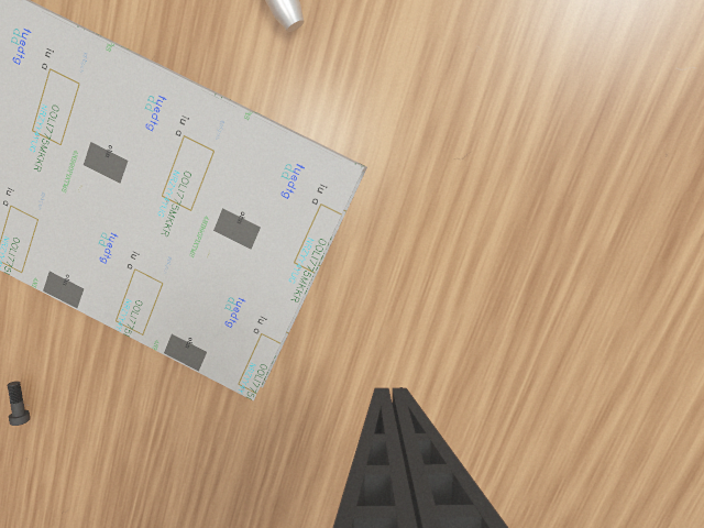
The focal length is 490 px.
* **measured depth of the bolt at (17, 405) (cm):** 26
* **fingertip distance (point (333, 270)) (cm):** 10
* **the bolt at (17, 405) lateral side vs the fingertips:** left
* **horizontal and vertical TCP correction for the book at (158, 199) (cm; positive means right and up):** [-9, 5]
